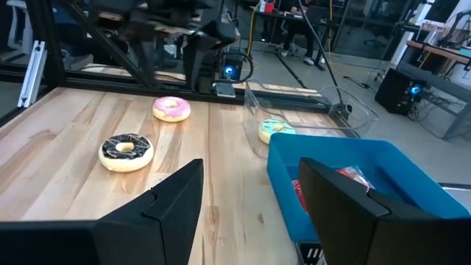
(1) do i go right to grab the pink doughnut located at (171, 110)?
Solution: No.
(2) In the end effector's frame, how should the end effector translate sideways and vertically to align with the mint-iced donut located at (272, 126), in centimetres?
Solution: 6.9 cm to the right / 11.3 cm down.
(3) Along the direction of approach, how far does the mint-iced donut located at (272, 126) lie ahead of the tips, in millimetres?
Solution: Around 383 mm.
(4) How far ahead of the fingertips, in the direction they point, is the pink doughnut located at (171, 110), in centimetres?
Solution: Around 41.1 cm.
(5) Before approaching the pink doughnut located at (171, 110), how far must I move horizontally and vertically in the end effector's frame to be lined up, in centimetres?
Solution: 15.0 cm to the left / 8.6 cm down.
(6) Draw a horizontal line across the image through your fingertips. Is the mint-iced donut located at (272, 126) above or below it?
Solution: Above.
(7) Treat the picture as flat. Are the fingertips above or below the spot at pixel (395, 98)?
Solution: Below.
